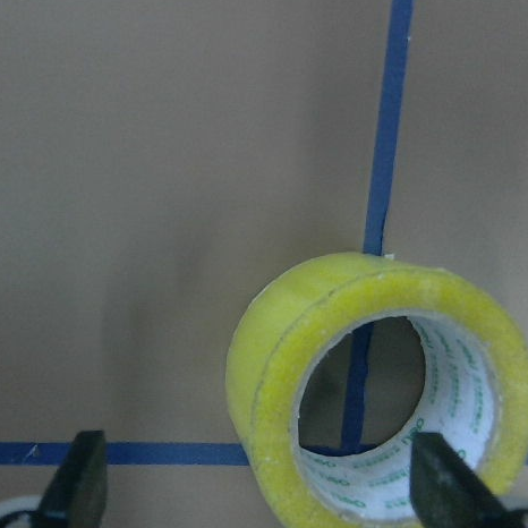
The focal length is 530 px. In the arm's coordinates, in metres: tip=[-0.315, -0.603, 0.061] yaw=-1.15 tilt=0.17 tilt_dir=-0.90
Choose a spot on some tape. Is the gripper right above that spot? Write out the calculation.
Tape: pixel (478, 391)
Spot straight below the gripper: (230, 402)
Error right in the picture ≈ 0.099 m
Error up in the picture ≈ -0.002 m
Picture right, in the arm's axes = (cos(yaw), sin(yaw)) = (cos(-1.15), sin(-1.15)) = (0.408, -0.913)
Picture up, in the arm's axes = (-sin(yaw), cos(yaw)) = (0.913, 0.408)
Move = error right × picture right + error up × picture up = 0.099 × (0.408, -0.913) + (-0.002) × (0.913, 0.408) = (0.039, -0.091) m
New position = tip + move = (-0.315, -0.603) + (0.039, -0.091) = (-0.276, -0.694) m
Length of the move = √(0.039² + (-0.091)²) = 0.099 m
Lined up (within 0.02 m)? 0.099 ≥ 0.02, so no
